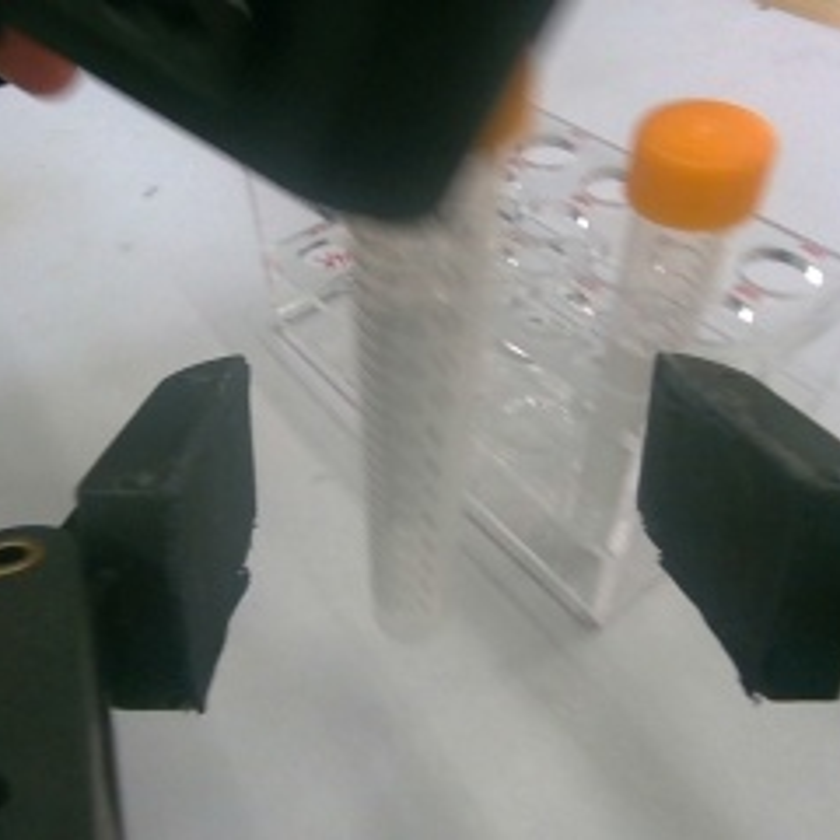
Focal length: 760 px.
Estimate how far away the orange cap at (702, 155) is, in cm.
11.8
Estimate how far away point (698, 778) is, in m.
0.167
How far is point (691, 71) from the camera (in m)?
0.390
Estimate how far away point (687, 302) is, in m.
0.132
